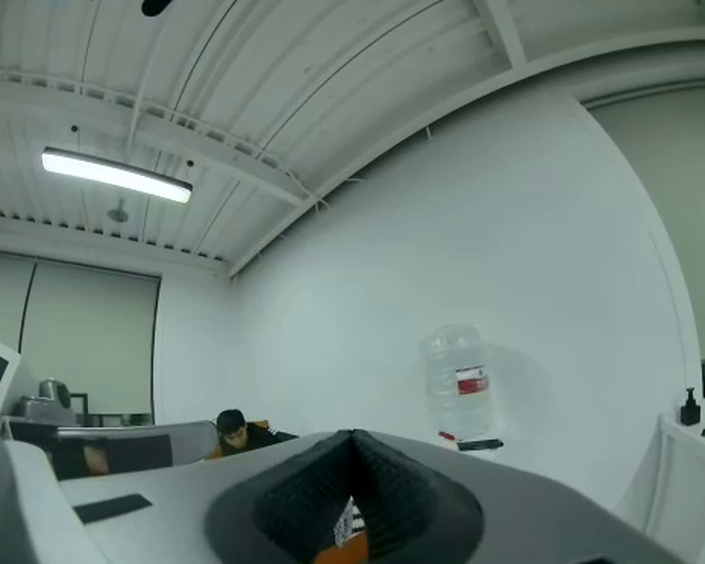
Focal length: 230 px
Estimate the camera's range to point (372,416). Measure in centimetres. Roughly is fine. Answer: Depth: 129 cm.
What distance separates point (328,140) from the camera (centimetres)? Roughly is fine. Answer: Close to 168 cm.
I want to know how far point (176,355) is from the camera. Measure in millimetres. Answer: I'd say 2334 mm.
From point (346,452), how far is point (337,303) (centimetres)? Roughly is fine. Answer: roughly 164 cm
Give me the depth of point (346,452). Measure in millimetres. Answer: Point (346,452) sits about 91 mm away.
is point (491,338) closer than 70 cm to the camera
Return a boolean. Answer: false
